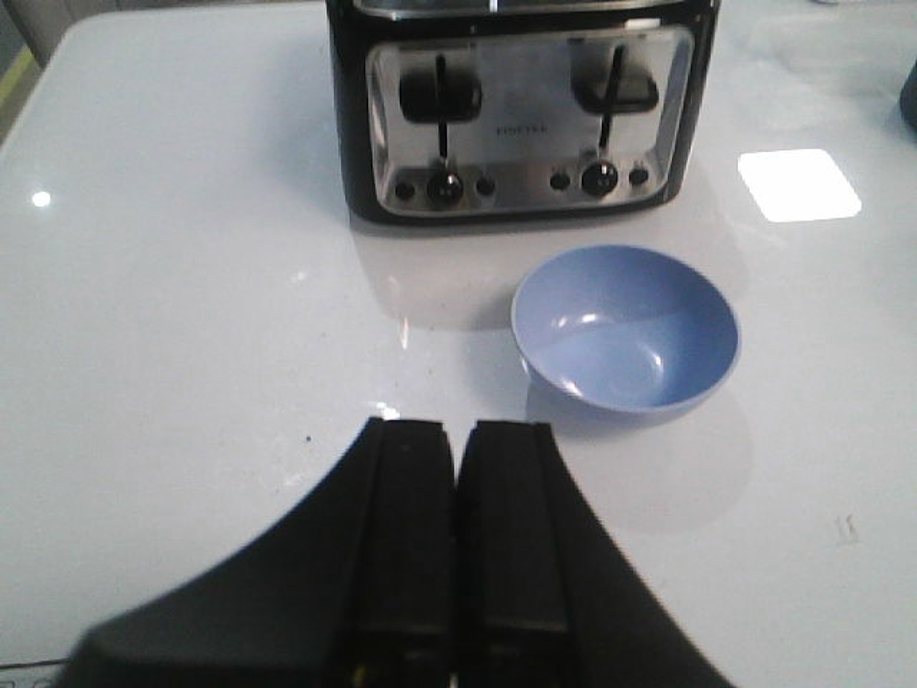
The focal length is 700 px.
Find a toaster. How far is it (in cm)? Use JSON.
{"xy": [482, 108], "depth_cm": 47.4}
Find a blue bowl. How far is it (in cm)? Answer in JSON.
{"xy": [619, 326], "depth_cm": 47.5}
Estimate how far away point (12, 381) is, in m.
0.460
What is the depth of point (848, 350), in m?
0.469
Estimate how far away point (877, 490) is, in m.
0.403
